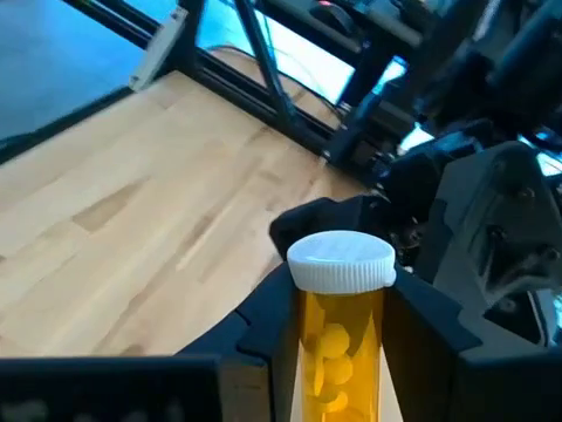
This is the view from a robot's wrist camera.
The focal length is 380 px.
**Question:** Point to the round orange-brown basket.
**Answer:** not in the image

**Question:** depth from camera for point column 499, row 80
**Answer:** approx. 0.243 m

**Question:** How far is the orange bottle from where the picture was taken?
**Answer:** approx. 0.087 m

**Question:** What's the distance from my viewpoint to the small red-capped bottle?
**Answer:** not in frame

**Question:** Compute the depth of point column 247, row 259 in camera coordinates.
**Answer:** approx. 0.478 m

